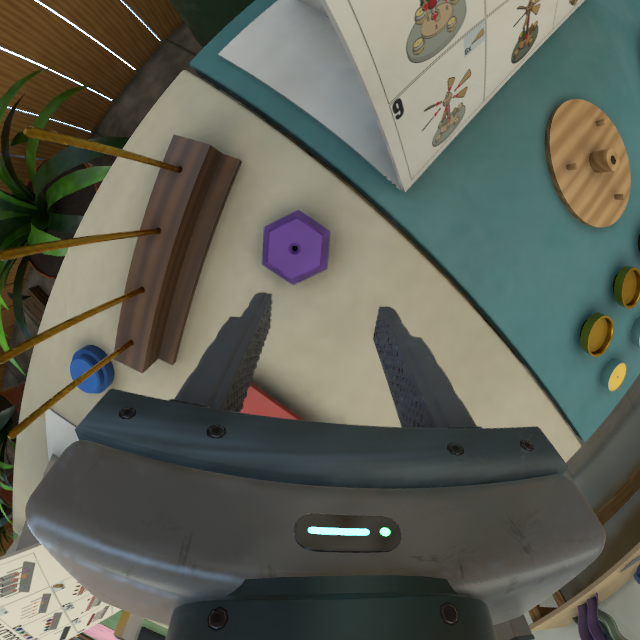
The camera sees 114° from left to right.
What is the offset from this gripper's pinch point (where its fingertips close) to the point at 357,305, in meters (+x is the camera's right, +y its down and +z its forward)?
(0.027, -0.009, 0.047)

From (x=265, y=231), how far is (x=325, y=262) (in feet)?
0.161

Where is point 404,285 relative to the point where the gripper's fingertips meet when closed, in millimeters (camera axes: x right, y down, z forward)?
(65, -25, 42)

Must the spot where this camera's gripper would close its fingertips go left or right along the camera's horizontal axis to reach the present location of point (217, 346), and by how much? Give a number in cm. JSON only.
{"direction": "left", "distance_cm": 4.5}

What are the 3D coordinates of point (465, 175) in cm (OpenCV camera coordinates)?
(11.8, -11.7, 22.4)

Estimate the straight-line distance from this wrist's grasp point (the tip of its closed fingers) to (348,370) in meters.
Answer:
0.080

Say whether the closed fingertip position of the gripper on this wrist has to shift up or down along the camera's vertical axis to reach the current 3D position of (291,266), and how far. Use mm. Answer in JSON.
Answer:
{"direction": "up", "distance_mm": 35}

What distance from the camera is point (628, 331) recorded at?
26.6cm

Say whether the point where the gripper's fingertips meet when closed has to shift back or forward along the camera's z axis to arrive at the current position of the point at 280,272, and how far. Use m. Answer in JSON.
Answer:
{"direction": "forward", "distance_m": 0.024}

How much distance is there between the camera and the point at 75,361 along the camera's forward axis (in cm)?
24.2

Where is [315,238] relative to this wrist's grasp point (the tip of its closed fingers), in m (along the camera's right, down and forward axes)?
(-0.006, -0.054, 0.008)

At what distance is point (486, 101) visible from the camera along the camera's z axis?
0.648 feet

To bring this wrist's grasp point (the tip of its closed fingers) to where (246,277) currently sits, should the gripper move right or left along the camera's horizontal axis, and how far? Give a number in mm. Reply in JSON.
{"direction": "left", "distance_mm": 60}

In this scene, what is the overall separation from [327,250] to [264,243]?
0.046 metres

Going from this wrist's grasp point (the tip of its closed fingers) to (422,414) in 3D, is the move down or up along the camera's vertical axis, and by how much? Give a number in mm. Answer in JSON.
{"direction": "down", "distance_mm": 37}

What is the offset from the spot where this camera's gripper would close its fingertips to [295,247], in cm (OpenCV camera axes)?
(-2.1, -5.2, 2.9)

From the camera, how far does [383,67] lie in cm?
11.1

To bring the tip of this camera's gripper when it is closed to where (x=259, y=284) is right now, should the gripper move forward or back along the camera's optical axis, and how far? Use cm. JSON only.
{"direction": "forward", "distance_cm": 4.1}

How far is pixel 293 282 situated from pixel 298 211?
0.052 m

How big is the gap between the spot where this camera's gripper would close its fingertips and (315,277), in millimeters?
51
